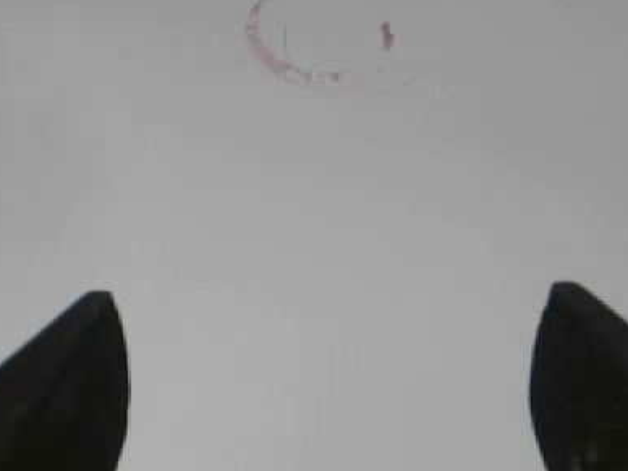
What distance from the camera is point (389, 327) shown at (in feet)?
1.147

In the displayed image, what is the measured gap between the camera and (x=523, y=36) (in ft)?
1.413

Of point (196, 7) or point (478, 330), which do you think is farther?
point (196, 7)

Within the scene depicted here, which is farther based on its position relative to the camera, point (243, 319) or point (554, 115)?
point (554, 115)

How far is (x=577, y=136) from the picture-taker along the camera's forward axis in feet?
1.300

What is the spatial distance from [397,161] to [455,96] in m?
0.052

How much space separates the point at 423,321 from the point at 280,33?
184mm

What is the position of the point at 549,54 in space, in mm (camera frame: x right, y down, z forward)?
(128, -99, 424)

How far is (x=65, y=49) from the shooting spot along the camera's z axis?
432 mm

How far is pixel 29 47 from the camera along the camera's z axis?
1.421 ft

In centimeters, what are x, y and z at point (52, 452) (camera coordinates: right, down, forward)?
(-3.0, 2.5, 9.5)

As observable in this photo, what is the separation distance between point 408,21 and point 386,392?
21.3 centimetres

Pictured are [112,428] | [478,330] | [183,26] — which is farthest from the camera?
[183,26]

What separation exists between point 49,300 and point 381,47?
0.701 feet

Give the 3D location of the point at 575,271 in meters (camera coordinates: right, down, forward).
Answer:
(0.119, 0.016, 0.360)

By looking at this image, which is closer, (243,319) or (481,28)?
(243,319)

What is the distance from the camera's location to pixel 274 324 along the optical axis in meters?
0.352

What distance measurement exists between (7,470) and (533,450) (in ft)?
0.901

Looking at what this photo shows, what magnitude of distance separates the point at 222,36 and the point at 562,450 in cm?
36.3

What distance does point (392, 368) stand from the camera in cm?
34.1

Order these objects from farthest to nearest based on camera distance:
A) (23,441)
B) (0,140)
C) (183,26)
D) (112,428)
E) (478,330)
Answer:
(183,26) → (0,140) → (478,330) → (112,428) → (23,441)

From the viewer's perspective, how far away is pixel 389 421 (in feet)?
1.081

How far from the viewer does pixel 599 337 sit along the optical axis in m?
0.100
